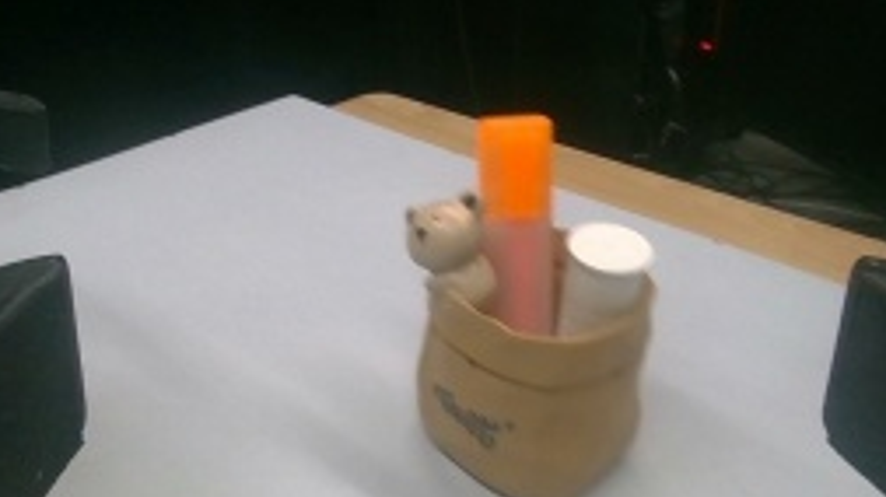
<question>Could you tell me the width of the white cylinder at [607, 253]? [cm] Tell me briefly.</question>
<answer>A grasp on the white cylinder at [607, 253] requires a jaw opening of about 2.3 cm.</answer>
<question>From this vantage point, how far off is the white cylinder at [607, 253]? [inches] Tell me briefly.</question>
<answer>From the viewpoint of this photo, the white cylinder at [607, 253] is 9.4 in away.</answer>
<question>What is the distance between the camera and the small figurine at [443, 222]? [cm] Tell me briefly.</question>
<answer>Seen from the camera, the small figurine at [443, 222] lies at a depth of 25.6 cm.</answer>
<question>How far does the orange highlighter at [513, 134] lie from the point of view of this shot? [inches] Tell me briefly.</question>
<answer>The distance from the camera to the orange highlighter at [513, 134] is 10.6 in.</answer>
